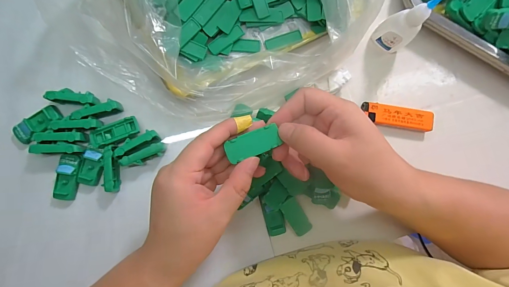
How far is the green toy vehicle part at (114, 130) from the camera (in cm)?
27.9
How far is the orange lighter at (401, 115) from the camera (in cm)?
30.7
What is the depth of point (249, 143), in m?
0.216
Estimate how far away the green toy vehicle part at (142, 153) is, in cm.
27.8
